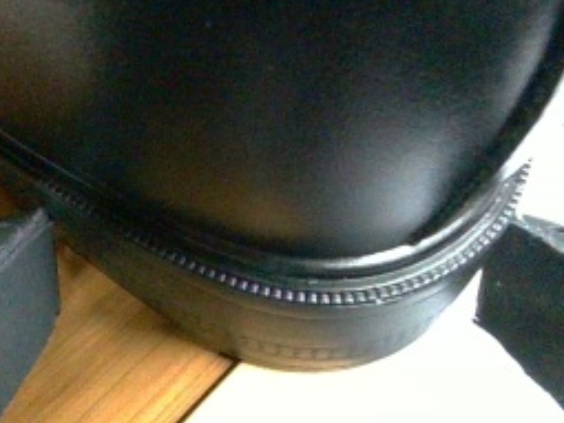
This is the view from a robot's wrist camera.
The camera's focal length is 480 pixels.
Estimate the distance that separates pixel x=136, y=410 and pixel x=113, y=215. I need it in centimetres. Digits only.
=> 4.4
Looking at this photo, what's the depth of pixel x=268, y=189 (centimetres)? Digits only.
=> 6.9
What is the direct line distance between pixel x=268, y=189 and pixel x=138, y=399 (centimetres)? Digits only.
=> 5.5
Estimate the camera's range to pixel x=321, y=366. I need it in centimetres. Digits only.
=> 9.8
Looking at this photo, what's the depth of pixel x=113, y=215 (centimetres)? Digits only.
=> 7.4
How much distance separates the camera from pixel x=138, y=399 (centimetres)? Digits only.
=> 9.5
Estimate the camera's range to pixel x=136, y=410. I need it in centimetres. Digits only.
=> 9.4
